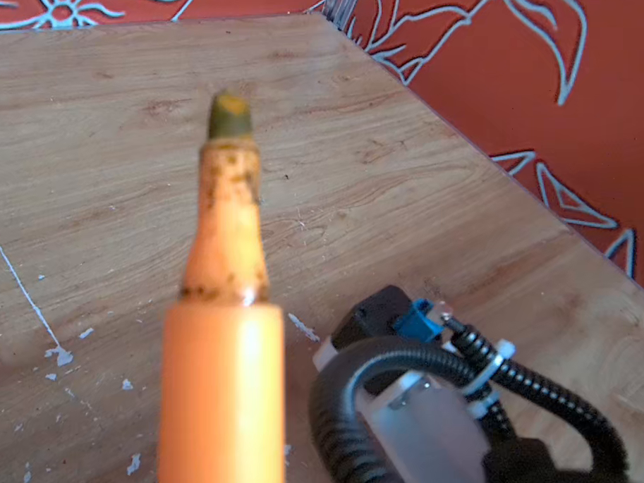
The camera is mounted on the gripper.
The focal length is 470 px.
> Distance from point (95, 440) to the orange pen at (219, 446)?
Roughly 25.0 centimetres in a straight line.
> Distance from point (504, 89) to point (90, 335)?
Roughly 61.5 centimetres in a straight line.
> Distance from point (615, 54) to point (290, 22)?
Roughly 38.7 centimetres in a straight line.
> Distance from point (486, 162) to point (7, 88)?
Roughly 54.5 centimetres in a straight line.
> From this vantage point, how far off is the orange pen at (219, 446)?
4.9 centimetres.
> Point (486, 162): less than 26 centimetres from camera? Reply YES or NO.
NO
